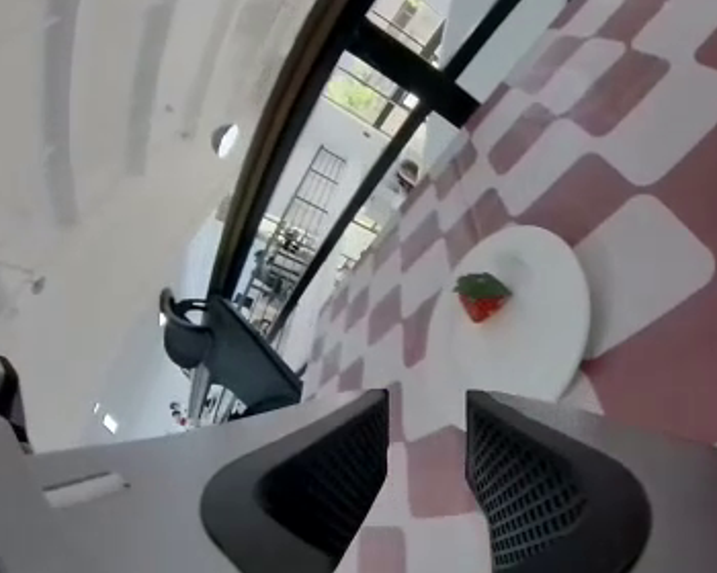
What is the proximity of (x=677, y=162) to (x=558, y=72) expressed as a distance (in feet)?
0.641

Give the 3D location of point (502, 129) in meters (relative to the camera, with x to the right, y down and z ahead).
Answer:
(0.161, -0.178, 0.298)

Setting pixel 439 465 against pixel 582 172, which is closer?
pixel 582 172

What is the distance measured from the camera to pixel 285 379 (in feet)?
2.494

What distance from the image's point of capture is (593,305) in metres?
0.151

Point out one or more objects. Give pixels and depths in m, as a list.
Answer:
- plate (533, 318): 0.191 m

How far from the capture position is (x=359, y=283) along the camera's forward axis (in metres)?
0.573

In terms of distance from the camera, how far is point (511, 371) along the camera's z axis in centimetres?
19.6

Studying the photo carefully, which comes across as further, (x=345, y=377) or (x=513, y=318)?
(x=345, y=377)

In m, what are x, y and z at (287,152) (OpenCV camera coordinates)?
(-0.142, -0.250, 0.564)

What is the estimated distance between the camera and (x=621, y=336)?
13.0 centimetres

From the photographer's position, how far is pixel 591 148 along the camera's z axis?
17.5cm

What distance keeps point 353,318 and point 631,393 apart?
0.440m

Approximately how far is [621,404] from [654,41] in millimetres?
270

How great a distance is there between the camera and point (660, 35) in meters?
0.119

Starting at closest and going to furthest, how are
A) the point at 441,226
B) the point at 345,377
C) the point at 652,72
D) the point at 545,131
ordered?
the point at 652,72
the point at 545,131
the point at 441,226
the point at 345,377

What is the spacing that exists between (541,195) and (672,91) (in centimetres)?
12.8

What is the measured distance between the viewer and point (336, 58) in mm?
422
